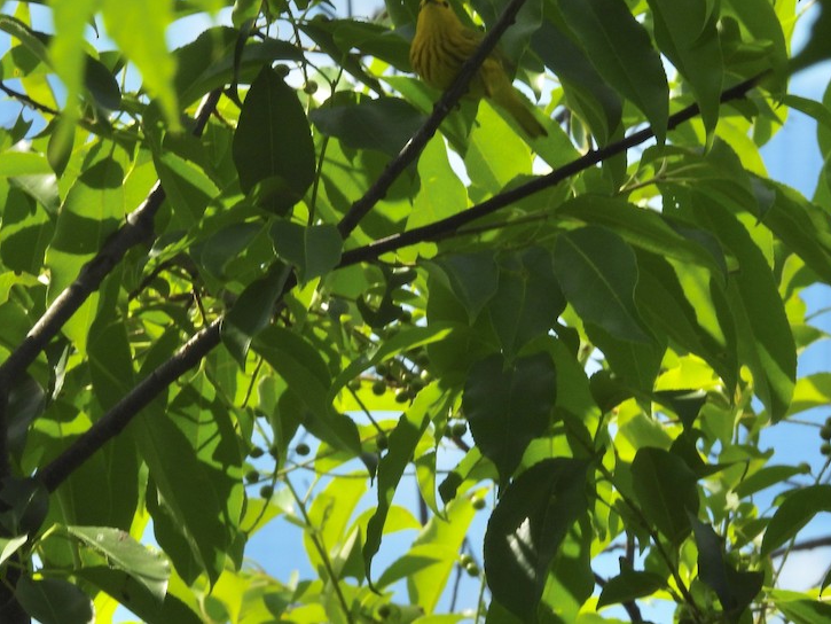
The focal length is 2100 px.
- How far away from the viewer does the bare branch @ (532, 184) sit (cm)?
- around 143.2 cm
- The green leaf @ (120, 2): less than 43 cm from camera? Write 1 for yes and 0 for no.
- 0
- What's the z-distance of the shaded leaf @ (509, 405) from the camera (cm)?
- around 143.3 cm
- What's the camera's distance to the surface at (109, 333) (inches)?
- around 62.7 in
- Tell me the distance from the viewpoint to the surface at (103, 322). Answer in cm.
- around 158.1 cm
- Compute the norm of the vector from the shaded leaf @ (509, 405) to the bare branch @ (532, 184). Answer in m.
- around 0.152 m
